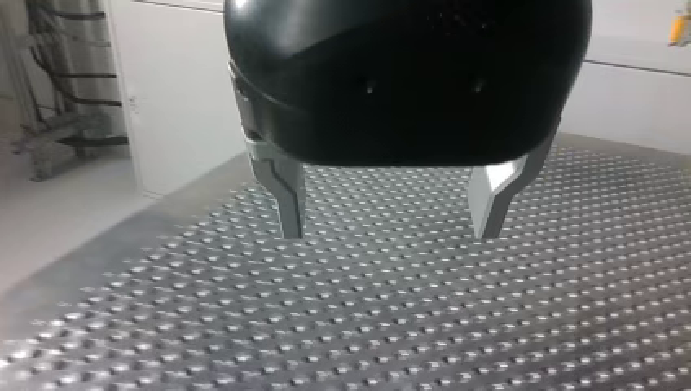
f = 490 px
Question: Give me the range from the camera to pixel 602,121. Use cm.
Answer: 111.3 cm

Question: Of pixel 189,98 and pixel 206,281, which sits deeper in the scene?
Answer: pixel 189,98

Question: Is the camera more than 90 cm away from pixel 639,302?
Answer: no

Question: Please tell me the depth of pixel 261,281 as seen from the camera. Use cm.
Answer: 37.9 cm

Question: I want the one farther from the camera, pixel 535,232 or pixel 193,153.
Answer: pixel 193,153

